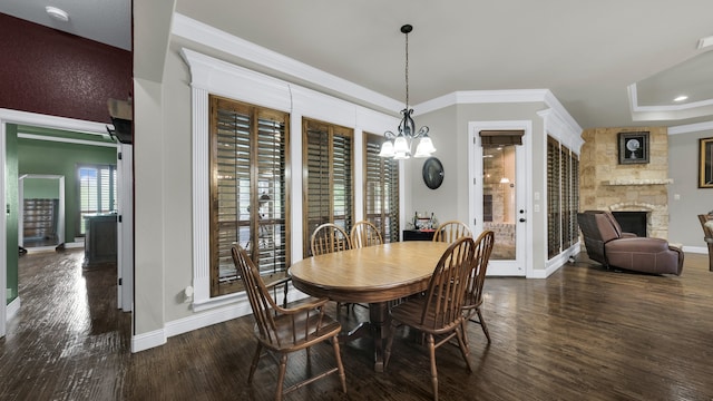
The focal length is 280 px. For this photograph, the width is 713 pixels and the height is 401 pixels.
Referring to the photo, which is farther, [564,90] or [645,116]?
[645,116]

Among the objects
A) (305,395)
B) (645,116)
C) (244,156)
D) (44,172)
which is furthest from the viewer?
(44,172)

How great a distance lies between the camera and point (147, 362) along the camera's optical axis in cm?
206

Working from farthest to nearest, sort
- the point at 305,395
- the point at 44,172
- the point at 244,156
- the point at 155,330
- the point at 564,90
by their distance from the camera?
1. the point at 44,172
2. the point at 564,90
3. the point at 244,156
4. the point at 155,330
5. the point at 305,395

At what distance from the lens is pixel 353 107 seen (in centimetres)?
387

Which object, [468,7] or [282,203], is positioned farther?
[282,203]

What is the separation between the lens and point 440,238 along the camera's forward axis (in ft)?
11.2

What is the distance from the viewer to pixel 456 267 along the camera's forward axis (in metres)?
1.75

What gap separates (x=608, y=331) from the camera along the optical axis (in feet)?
8.08

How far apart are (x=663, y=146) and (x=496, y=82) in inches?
208

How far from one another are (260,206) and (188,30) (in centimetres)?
173

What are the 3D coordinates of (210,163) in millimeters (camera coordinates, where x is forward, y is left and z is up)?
(2615, 1379, 351)

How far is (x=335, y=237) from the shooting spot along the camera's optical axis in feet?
10.5

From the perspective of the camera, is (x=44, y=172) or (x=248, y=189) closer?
(x=248, y=189)

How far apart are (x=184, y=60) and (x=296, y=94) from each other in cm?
112

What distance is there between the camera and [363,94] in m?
4.02

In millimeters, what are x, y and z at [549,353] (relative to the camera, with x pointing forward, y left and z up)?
(2107, -1466, -1162)

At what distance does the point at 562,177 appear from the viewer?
5.11m

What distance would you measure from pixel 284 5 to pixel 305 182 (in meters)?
1.73

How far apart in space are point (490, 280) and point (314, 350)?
9.73ft

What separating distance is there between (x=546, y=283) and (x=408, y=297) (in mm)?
2552

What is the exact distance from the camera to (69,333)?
249 cm

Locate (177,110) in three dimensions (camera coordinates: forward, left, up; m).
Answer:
(2.48, 1.59, 0.80)
